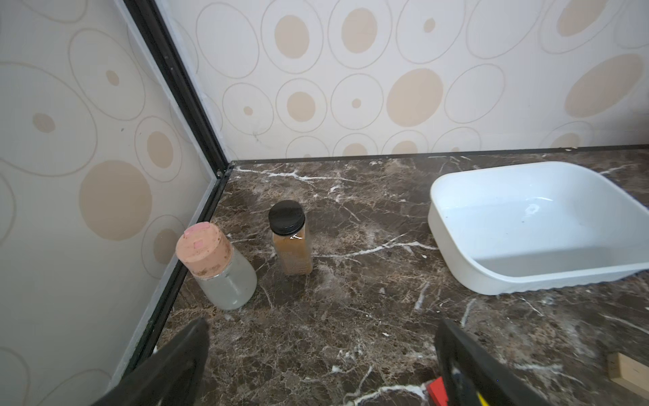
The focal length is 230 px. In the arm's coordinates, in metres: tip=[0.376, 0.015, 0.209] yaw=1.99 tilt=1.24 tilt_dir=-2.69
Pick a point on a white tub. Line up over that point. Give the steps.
White tub: at (532, 226)
Where the gripper would land: (339, 395)
Error right in the image: about 0.305 m
Error up in the image: about 0.187 m
Image right, in the arm's axes = (cos(yaw), sin(yaw)) = (cos(1.99), sin(1.99)) = (-0.407, 0.913)
Image up, in the arm's axes = (-sin(yaw), cos(yaw)) = (-0.913, -0.407)
Move = error right * image right + error up * image up = 0.305 * (-0.407, 0.913) + 0.187 * (-0.913, -0.407) = (-0.295, 0.202) m
New position = tip + move = (0.376, 0.015) + (-0.295, 0.202) = (0.081, 0.217) m
Length of the move = sqrt((-0.295)^2 + 0.202^2) = 0.358 m
Already lined up (within 0.02 m)? 0.358 >= 0.02, so no
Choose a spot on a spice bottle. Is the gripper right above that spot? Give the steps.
Spice bottle: at (291, 240)
Where the gripper would land: (339, 395)
Error right in the image: about -0.047 m
Error up in the image: about 0.127 m
Image right, in the arm's axes = (cos(yaw), sin(yaw)) = (cos(1.99), sin(1.99)) = (-0.407, 0.913)
Image up, in the arm's axes = (-sin(yaw), cos(yaw)) = (-0.913, -0.407)
Move = error right * image right + error up * image up = -0.047 * (-0.407, 0.913) + 0.127 * (-0.913, -0.407) = (-0.097, -0.095) m
New position = tip + move = (0.376, 0.015) + (-0.097, -0.095) = (0.279, -0.080) m
Length of the move = sqrt((-0.097)^2 + (-0.095)^2) = 0.136 m
Lined up (within 0.02 m)? 0.136 >= 0.02, so no
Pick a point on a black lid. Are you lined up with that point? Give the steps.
Black lid: at (287, 217)
Where the gripper would land: (339, 395)
Error right in the image: about -0.050 m
Error up in the image: about 0.141 m
Image right, in the arm's axes = (cos(yaw), sin(yaw)) = (cos(1.99), sin(1.99)) = (-0.407, 0.913)
Image up, in the arm's axes = (-sin(yaw), cos(yaw)) = (-0.913, -0.407)
Move = error right * image right + error up * image up = -0.050 * (-0.407, 0.913) + 0.141 * (-0.913, -0.407) = (-0.108, -0.103) m
New position = tip + move = (0.376, 0.015) + (-0.108, -0.103) = (0.268, -0.088) m
Length of the move = sqrt((-0.108)^2 + (-0.103)^2) = 0.149 m
Lined up (within 0.02 m)? 0.149 >= 0.02, so no
